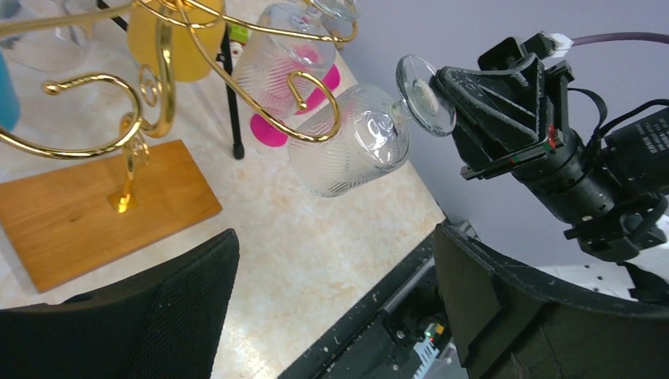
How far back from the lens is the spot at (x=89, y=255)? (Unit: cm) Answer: 36.6 cm
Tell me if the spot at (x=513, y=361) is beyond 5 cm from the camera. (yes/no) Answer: Yes
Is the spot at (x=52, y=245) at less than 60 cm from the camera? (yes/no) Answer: Yes
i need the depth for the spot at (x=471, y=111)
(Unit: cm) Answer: 23.1 cm
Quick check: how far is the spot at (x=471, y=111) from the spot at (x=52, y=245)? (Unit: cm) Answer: 42.2 cm
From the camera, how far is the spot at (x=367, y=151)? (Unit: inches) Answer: 8.7 in
